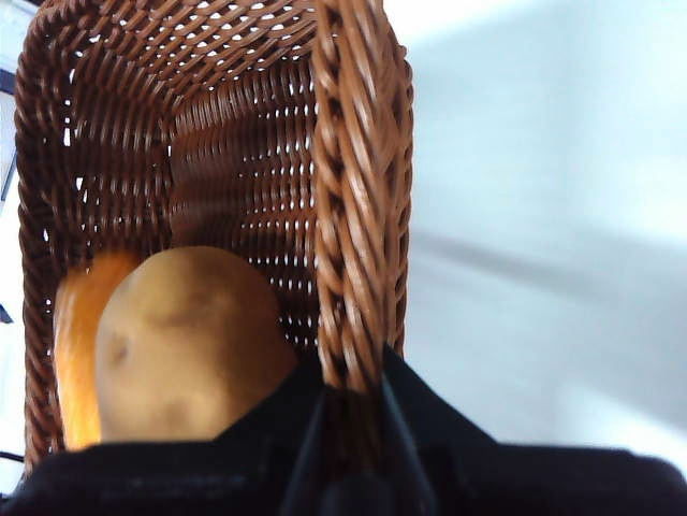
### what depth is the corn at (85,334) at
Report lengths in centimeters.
18.3cm

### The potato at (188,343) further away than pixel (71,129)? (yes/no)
no

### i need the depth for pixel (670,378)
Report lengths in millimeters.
193mm

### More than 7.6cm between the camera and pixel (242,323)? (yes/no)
yes

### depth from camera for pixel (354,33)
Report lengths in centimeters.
10.5cm

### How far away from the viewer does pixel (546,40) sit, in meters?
0.256m

